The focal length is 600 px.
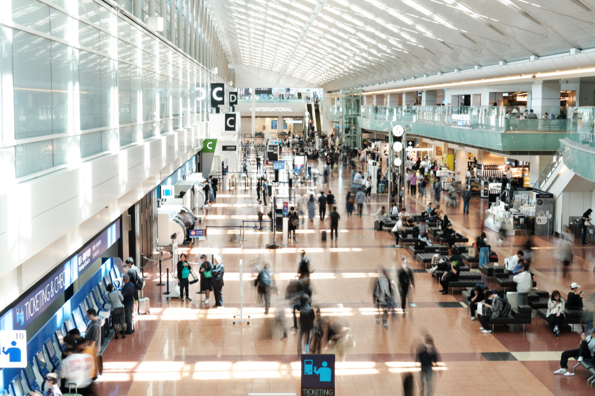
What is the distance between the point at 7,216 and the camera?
5.82 meters

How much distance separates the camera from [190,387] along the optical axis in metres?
9.55

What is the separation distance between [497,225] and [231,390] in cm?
1617

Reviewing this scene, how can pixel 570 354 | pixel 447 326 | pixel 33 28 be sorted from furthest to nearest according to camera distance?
pixel 447 326 > pixel 570 354 > pixel 33 28

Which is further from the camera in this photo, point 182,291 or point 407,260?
point 407,260

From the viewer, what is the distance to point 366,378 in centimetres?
992

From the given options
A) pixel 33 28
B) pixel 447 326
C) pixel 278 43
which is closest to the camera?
pixel 33 28

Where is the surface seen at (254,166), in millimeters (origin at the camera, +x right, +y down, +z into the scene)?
(-3652, -2645, 51031)

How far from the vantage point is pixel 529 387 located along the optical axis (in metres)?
9.55

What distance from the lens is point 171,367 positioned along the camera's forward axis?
1030 centimetres

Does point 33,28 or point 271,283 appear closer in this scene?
point 33,28

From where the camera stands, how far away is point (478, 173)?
35594mm

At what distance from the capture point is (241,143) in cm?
5828

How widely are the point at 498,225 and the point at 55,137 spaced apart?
1852cm

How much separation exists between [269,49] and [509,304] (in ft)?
151

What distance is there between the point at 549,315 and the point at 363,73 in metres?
42.4

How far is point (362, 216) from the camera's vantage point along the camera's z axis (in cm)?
2675

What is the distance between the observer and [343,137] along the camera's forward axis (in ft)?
215

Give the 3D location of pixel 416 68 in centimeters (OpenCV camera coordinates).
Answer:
(758, -822, 3828)

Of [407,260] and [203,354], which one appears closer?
[203,354]

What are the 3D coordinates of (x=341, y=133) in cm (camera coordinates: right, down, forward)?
(489, -712, 6650)

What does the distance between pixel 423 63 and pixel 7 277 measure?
32436mm

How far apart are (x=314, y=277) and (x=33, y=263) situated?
10084mm
